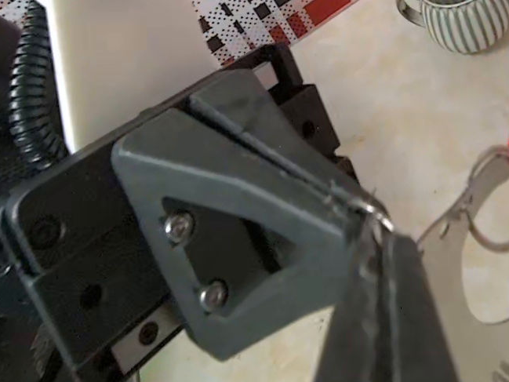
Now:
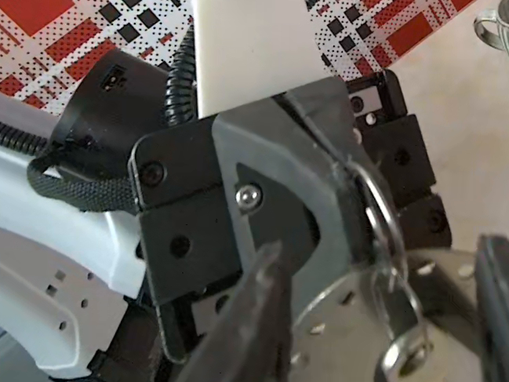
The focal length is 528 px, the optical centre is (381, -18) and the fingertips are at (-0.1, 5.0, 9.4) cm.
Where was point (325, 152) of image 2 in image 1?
[301, 182]
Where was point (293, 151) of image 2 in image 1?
[258, 184]
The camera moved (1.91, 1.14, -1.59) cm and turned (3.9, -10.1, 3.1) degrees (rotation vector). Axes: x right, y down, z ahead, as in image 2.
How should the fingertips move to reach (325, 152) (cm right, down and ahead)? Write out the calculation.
Same point in image 1: (301, 182)
Lens distortion: small
Corrected for the turn = (301, 182) rotated by (-3.9, 10.1, -3.1) degrees = (406, 224)
Shift in x = 406 - 325 = 81 px
Pixels from centre = 406 - 381 = 25 px
Depth = (focal length · move right - pixels from centre · move ahead) / shift = (528 · 1.91 - 25 · (-1.59)) / 81 = (1008.48 - (-39.75)) / 81 = 1048.23 / 81 = 12.9 cm
Right of the camera ≈ -1.4 cm
Down from the camera ≈ 3.9 cm
From the fingertips = (right, down, depth) - fingertips = (-1.4, 3.9, 12.9) - (-0.1, 5.0, 9.4) = (-1.3, -1.1, 3.5) cm
Would closing now pinch that exact spot? no
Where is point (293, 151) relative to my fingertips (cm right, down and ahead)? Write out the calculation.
Same point in image 1: (258, 184)
Lens distortion: small
Corrected for the turn = (258, 184) rotated by (-3.9, 10.1, -3.1) degrees = (363, 225)
Shift in y = 225 - 151 = 74 px
Pixels from centre = 225 - (-18) = 243 px
Depth = (focal length · move down - pixels from centre · move ahead) / shift = (528 · 1.14 - 243 · (-1.59)) / 74 = (601.92 - (-386.37)) / 74 = 988.29 / 74 = 13.4 cm
Right of the camera ≈ -2.2 cm
Down from the camera ≈ 4.0 cm
From the fingertips = (right, down, depth) - fingertips = (-2.2, 4.0, 13.4) - (-0.1, 5.0, 9.4) = (-2.1, -1.0, 4.0) cm
Would closing now pinch that exact spot? no
